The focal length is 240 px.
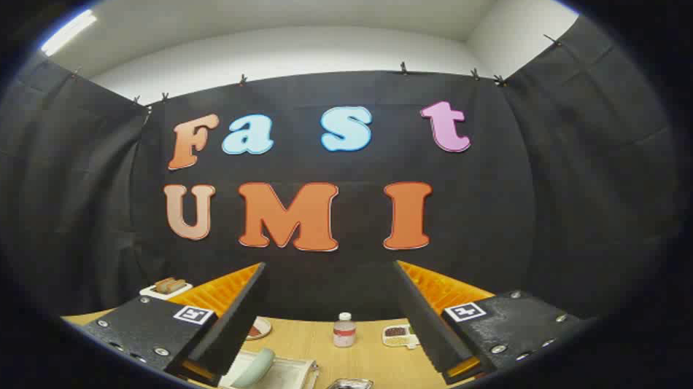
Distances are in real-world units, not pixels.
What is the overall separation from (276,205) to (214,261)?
0.41m

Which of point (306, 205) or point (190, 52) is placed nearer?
point (306, 205)

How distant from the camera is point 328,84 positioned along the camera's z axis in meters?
0.92

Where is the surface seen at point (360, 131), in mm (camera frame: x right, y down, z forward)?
(58, -276, 885)

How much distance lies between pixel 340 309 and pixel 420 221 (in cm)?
49.2

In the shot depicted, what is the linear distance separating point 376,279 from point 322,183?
0.46 m

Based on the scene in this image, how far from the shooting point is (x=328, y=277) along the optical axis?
841 millimetres

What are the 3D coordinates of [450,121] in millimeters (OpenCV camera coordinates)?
(436, -338, 880)

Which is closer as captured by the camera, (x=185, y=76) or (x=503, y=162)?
(x=503, y=162)

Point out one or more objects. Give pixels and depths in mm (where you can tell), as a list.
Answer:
- white dish rack [287,378]
- metal basket [349,387]
- counter [368,360]: 565 mm
- pale plate [257,367]

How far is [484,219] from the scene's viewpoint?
2.744 ft

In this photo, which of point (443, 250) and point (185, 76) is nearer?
point (443, 250)

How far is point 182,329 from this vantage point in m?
0.06

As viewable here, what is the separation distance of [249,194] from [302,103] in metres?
0.48

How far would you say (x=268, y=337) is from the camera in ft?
2.20

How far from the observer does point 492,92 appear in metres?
0.90

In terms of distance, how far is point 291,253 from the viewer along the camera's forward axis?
0.85m

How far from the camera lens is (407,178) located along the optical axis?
0.86 meters
